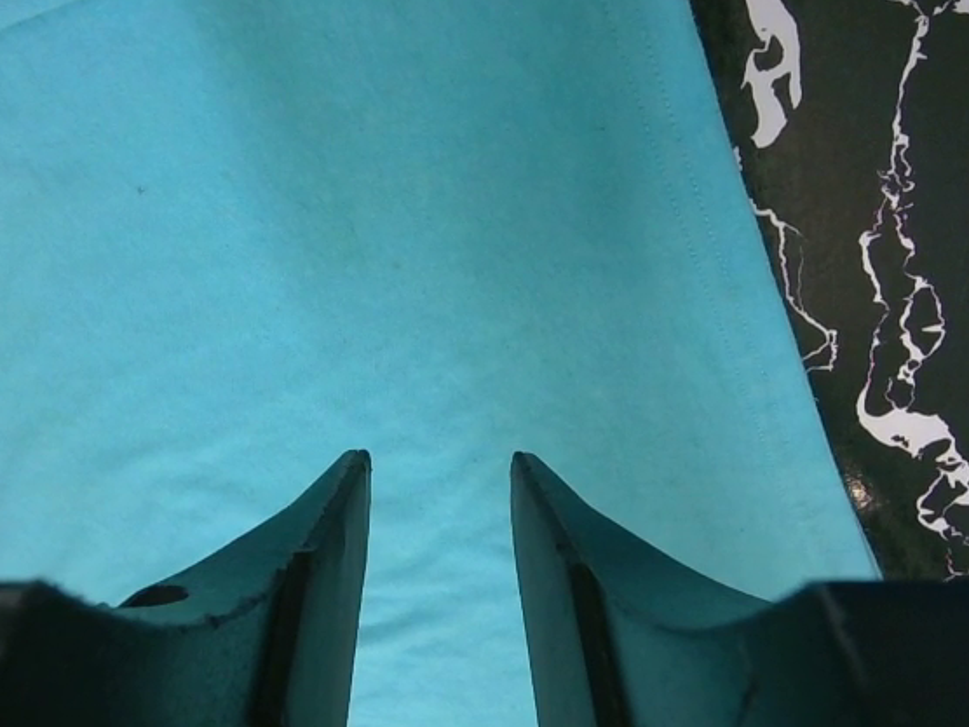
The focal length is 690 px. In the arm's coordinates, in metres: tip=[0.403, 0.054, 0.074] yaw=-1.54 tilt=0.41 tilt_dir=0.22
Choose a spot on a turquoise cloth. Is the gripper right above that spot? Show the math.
Turquoise cloth: at (236, 218)
Going straight down, the gripper lands at: (458, 348)
Gap right in the image ≈ -0.062 m
Gap up in the image ≈ 0.039 m
Image right, in the arm's axes = (cos(yaw), sin(yaw)) = (cos(-1.54), sin(-1.54)) = (0.031, -1.000)
Image up, in the arm's axes = (-sin(yaw), cos(yaw)) = (1.000, 0.031)
Move = gap right × image right + gap up × image up = -0.062 × (0.031, -1.000) + 0.039 × (1.000, 0.031) = (0.037, 0.063) m
Goal = tip + move = (0.403, 0.054) + (0.037, 0.063) = (0.440, 0.117) m
Length of the move = √(0.037² + 0.063²) = 0.073 m
Lined up (within 0.02 m)? 0.073 ≥ 0.02, so no
